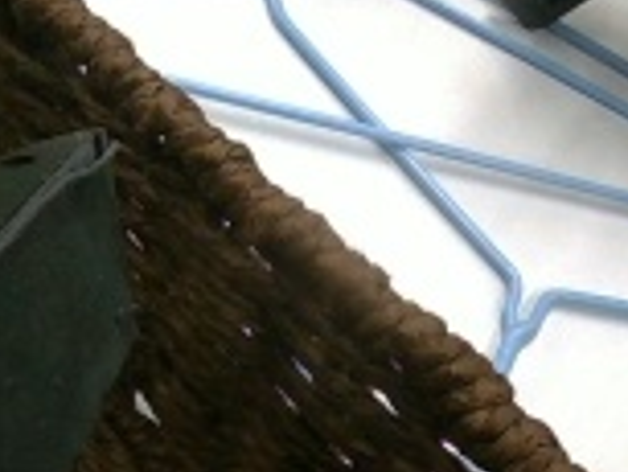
Which has the larger depth value, point [272, 227] or point [137, 293]? Return JSON.
=> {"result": "point [137, 293]"}
Which is closer: point [437, 96], point [92, 227]? Return JSON.
=> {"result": "point [92, 227]"}
Estimate how far from the lens point [14, 137] is. (Unit: millimeters) Return JSON.
=> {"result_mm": 178}
Has point [609, 260] got more than 190mm of space between it and the camera? Return JSON.
=> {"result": true}
What's the camera depth reading for point [601, 178] (millimeters)? Return JSON.
=> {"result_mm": 313}
How far off is point [137, 293] from point [92, 227] (millimeters)? Return JSON.
=> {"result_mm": 79}
